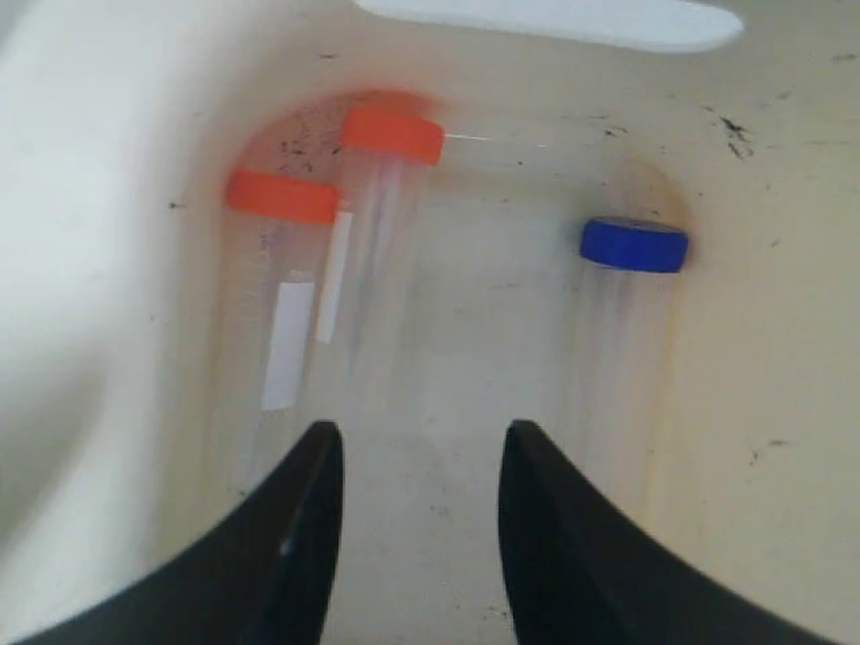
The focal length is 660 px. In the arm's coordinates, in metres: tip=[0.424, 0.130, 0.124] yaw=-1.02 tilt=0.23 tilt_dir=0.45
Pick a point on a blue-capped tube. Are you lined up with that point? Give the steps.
Blue-capped tube: pixel (636, 243)
Spot straight below the gripper: (412, 337)
Error right in the image ≈ 0.072 m
Error up in the image ≈ 0.037 m
Image right, in the arm's axes = (cos(yaw), sin(yaw)) = (cos(-1.02), sin(-1.02)) = (0.523, -0.852)
Image up, in the arm's axes = (-sin(yaw), cos(yaw)) = (0.852, 0.523)
Move = error right × image right + error up × image up = 0.072 × (0.523, -0.852) + 0.037 × (0.852, 0.523) = (0.069, -0.042) m
Goal = tip + move = (0.424, 0.130) + (0.069, -0.042) = (0.493, 0.088) m
Distance to move = √(0.069² + (-0.042)²) = 0.081 m
Lined up (within 0.02 m)? 0.081 ≥ 0.02, so no
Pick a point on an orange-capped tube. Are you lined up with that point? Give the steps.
Orange-capped tube: pixel (281, 194)
Spot straight below the gripper: (412, 337)
Error right in the image ≈ -0.043 m
Error up in the image ≈ 0.050 m
Image right, in the arm's axes = (cos(yaw), sin(yaw)) = (cos(-1.02), sin(-1.02)) = (0.523, -0.852)
Image up, in the arm's axes = (-sin(yaw), cos(yaw)) = (0.852, 0.523)
Move = error right × image right + error up × image up = -0.043 × (0.523, -0.852) + 0.050 × (0.852, 0.523) = (0.020, 0.063) m
Goal = tip + move = (0.424, 0.130) + (0.020, 0.063) = (0.444, 0.193) m
Distance to move = √(0.020² + 0.063²) = 0.066 m
Lined up (within 0.02 m)? 0.066 ≥ 0.02, so no
